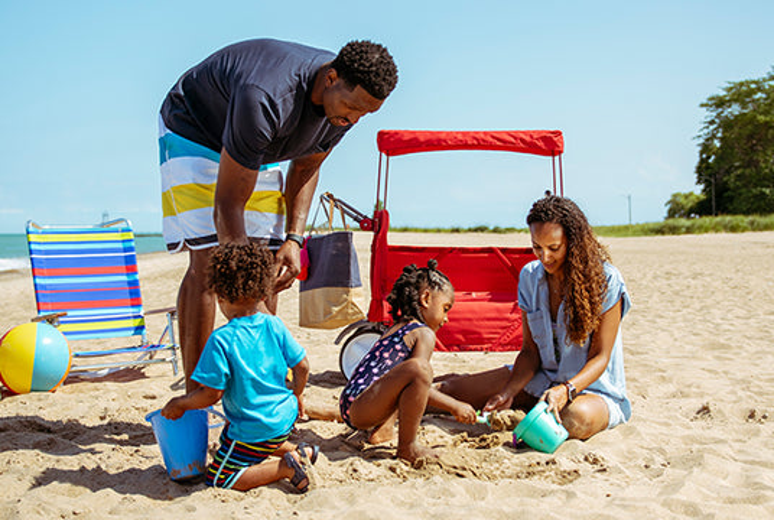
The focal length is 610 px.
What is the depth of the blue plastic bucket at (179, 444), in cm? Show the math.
Edge pixels: (145, 417), (223, 417)
Real span ≈ 29.7 cm
Span in the image = 223 − 145 = 78 px
Distance from the camera = focal length × real span ÷ span in the image = 610 × 29.7 ÷ 78 = 232.3 cm
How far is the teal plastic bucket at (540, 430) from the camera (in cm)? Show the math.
Edge pixels: (548, 407), (513, 441)
Real span ≈ 21.3 cm
Span in the image = √((548 − 513)² + (441 − 407)²) = 49 px
Distance from the camera = focal length × real span ÷ span in the image = 610 × 21.3 ÷ 49 = 265.2 cm
